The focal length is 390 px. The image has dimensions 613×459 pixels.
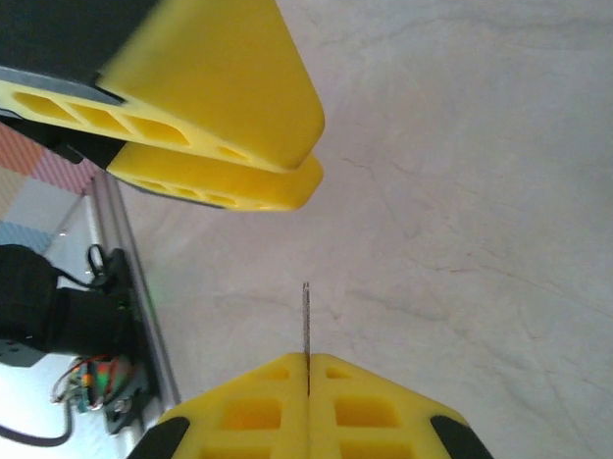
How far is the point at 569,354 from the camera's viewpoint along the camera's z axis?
0.543 ft

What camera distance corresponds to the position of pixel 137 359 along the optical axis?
351 millimetres

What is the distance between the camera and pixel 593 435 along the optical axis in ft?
0.502

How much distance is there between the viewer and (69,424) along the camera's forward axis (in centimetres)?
35.2

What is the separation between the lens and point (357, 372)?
7.9 cm

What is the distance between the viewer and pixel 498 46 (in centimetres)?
23.5

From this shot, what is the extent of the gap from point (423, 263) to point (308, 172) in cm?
13.2

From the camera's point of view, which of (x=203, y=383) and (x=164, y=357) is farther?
(x=164, y=357)

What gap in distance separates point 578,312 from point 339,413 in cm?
15.0

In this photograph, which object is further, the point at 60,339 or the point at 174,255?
the point at 174,255

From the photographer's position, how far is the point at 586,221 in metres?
0.178

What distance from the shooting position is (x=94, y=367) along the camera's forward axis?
38.8cm

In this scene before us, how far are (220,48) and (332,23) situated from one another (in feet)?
1.069

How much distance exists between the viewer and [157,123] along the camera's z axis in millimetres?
72

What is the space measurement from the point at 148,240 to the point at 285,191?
362 millimetres

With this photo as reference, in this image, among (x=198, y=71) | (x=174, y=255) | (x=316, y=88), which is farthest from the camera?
(x=174, y=255)

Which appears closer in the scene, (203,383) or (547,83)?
(547,83)

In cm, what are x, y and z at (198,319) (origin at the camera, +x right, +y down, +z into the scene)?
(-9.2, 7.7, 32.8)

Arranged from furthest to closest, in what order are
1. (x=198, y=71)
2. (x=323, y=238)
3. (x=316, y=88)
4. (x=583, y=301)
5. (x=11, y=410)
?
1. (x=11, y=410)
2. (x=316, y=88)
3. (x=323, y=238)
4. (x=583, y=301)
5. (x=198, y=71)

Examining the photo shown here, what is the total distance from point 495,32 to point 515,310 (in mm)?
171

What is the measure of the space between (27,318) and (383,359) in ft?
0.910

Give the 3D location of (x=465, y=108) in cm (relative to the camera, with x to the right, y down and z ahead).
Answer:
(9.7, -7.4, 23.6)

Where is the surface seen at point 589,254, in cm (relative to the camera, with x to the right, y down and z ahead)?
(12.7, 1.1, 17.3)
